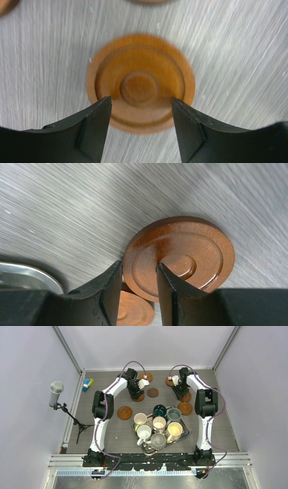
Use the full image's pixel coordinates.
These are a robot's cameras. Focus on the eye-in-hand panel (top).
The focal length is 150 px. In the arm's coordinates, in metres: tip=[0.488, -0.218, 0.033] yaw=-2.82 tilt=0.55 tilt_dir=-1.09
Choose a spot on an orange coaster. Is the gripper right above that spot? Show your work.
Orange coaster: pixel (141, 81)
Where the gripper would land: (142, 97)
Error right in the image ≈ 0.000 m
Error up in the image ≈ 0.018 m
Image right, in the arm's axes = (cos(yaw), sin(yaw)) = (cos(-2.82), sin(-2.82)) = (-0.949, -0.316)
Image up, in the arm's axes = (-sin(yaw), cos(yaw)) = (0.316, -0.949)
Move = error right · image right + error up · image up = 0.000 · (-0.949, -0.316) + 0.018 · (0.316, -0.949) = (0.006, -0.017) m
Target = tip + move = (0.488, -0.218) + (0.006, -0.017) = (0.494, -0.235) m
Length of the move = √(0.006² + (-0.017)²) = 0.018 m
Lined up (within 0.02 m)? 0.018 < 0.02, so yes
